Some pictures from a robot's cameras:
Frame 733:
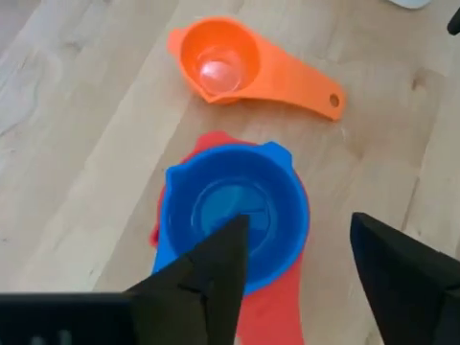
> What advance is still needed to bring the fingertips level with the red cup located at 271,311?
The remaining forward travel before the fingers are even with the red cup located at 271,311 is 3.1 cm.
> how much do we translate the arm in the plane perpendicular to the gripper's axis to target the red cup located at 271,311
Depth aside, aligning with the red cup located at 271,311 needs a move of 1.1 cm left and 6.7 cm down.
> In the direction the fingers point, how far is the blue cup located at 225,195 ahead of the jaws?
Measured along the approach axis, the fingertips are short of the blue cup located at 225,195 by 7.7 cm.
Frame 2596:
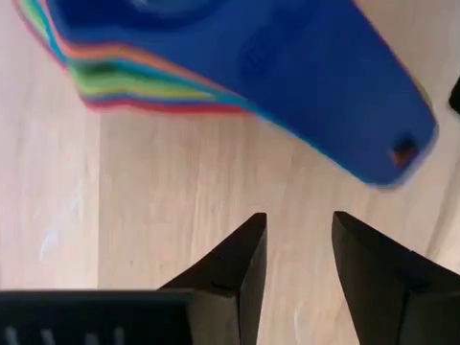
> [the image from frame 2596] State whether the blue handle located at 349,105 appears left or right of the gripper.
The side of the gripper that the blue handle located at 349,105 is on is the right.
